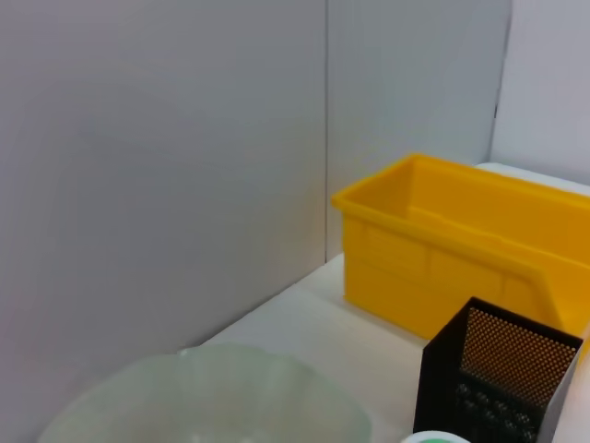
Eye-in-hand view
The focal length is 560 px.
Taking depth into account, what's the distance between the surface at x=569, y=18 and the surface at x=565, y=204?
(A) 141.1 centimeters
(B) 91.5 centimeters
(C) 59.3 centimeters
(D) 38.4 centimeters
D
Quick one: how much further out is the surface at x=569, y=18 than the surface at x=565, y=204?
(A) 8.3 centimeters
(B) 25.6 centimeters
(C) 14.6 centimeters
(D) 4.7 centimeters
B
Between the surface at x=334, y=218 and the surface at x=234, y=261, which is further from where the shot was taken?
(A) the surface at x=234, y=261
(B) the surface at x=334, y=218
B
Of the surface at x=553, y=137 and the surface at x=509, y=260, which lies nearer to the camera?
(A) the surface at x=509, y=260
(B) the surface at x=553, y=137
A
What's the straight distance from the surface at x=334, y=218 over to the surface at x=234, y=261?
(A) 14.3 centimeters
(B) 7.1 centimeters
A
How far back from the lens is the surface at x=475, y=291?
(A) 24.2 centimeters
(B) 44.0 centimeters
B
Find the distance between the surface at x=509, y=260 and the surface at x=475, y=291.
(A) 4.4 centimeters
(B) 6.8 centimeters
A
